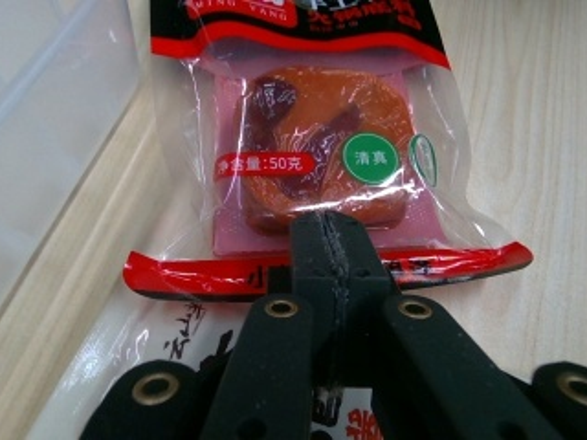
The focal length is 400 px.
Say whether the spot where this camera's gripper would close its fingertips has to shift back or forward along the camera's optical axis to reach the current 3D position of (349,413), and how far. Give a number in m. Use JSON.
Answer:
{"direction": "back", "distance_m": 0.031}

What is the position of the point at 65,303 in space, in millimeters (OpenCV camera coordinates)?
(-67, 25, 115)

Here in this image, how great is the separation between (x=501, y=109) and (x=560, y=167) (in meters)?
0.032

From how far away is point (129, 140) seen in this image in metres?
0.141

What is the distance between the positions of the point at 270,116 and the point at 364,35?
55 mm

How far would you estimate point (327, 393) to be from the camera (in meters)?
0.080

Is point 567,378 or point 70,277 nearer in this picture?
point 567,378

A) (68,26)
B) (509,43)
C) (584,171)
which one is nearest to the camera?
(68,26)

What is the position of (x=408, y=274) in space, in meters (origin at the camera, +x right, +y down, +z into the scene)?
(0.028, 0.013, 0.098)

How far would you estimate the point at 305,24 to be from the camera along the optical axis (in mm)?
146

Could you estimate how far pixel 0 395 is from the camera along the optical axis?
104mm

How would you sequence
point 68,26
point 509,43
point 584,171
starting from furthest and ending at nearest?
point 509,43
point 584,171
point 68,26

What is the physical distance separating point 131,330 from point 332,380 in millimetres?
66

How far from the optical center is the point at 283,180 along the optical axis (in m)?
0.106

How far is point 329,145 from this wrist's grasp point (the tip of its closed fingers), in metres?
0.030

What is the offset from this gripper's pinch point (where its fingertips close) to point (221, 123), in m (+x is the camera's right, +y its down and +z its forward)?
(-0.029, -0.036, 0.003)

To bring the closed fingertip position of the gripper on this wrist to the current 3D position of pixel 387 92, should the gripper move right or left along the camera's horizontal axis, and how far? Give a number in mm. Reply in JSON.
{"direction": "right", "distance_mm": 23}

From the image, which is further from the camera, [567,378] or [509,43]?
[509,43]

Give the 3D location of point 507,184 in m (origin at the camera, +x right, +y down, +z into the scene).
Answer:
(0.078, -0.013, 0.146)

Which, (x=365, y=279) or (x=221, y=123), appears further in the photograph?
(x=221, y=123)

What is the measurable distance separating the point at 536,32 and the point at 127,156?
186 mm

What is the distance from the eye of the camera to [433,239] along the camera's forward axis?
0.349 ft

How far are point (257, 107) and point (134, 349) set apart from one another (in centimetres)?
7.9

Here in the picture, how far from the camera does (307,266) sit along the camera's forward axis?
0.076 m

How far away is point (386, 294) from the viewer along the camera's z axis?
2.93 inches

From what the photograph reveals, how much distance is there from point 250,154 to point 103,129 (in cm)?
5.4

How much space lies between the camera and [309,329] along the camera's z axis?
63 millimetres
